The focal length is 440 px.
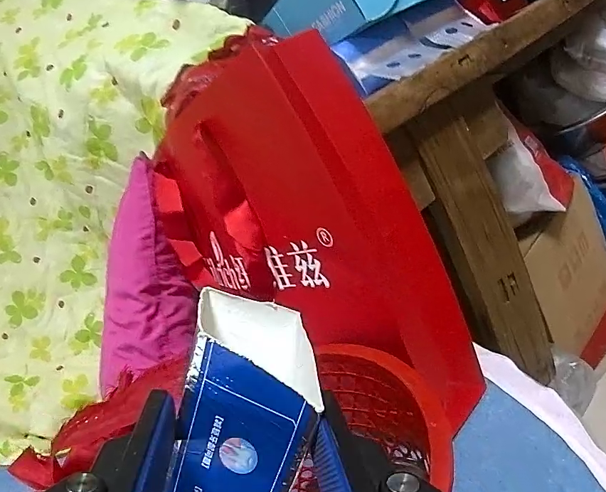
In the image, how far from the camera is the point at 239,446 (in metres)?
0.10

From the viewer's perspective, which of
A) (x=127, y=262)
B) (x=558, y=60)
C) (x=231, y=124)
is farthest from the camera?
(x=558, y=60)

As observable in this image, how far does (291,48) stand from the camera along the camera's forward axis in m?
0.28

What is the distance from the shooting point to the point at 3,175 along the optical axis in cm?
101.6

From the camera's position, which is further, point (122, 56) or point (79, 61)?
point (79, 61)

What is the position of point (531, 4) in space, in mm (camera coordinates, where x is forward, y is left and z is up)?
(605, -416, 425)

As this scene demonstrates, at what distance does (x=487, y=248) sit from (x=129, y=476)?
588mm

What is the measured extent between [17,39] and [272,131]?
1072mm

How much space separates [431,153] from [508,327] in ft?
0.95

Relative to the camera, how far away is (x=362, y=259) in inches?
11.33

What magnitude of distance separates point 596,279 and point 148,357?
881mm

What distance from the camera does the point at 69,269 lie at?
1.07 metres

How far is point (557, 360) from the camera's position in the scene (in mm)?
684

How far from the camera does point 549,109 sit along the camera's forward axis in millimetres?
960

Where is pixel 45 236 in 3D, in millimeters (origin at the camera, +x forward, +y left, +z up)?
(1055, 702, 38)

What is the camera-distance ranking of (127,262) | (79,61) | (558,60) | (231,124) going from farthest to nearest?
(558,60) > (79,61) > (127,262) > (231,124)

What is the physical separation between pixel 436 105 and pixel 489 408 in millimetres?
370

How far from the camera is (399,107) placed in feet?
1.58

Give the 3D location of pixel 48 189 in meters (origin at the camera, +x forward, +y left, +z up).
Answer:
(1.045, 0.689, 0.170)

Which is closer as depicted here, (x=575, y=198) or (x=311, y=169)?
(x=311, y=169)

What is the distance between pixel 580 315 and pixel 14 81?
1.41 meters

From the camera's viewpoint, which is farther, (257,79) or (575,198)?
(575,198)

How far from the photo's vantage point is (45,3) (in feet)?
2.96
